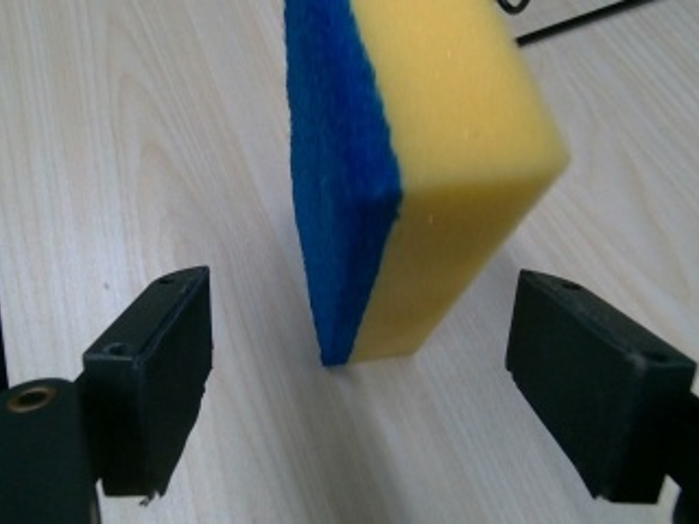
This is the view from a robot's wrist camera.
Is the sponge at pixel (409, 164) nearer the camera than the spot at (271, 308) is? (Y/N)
Y.
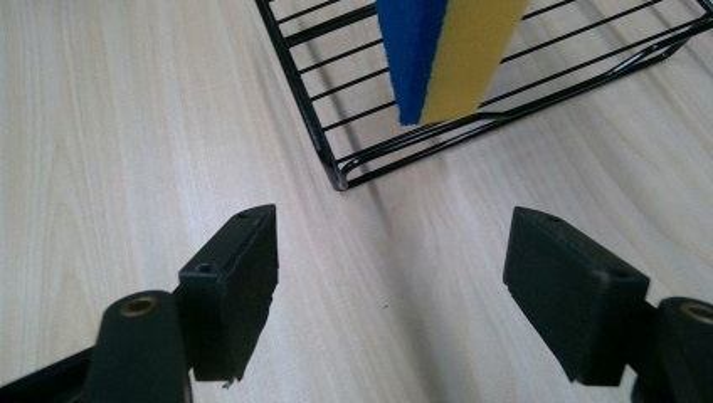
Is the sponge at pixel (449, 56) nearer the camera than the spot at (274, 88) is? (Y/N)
Y.
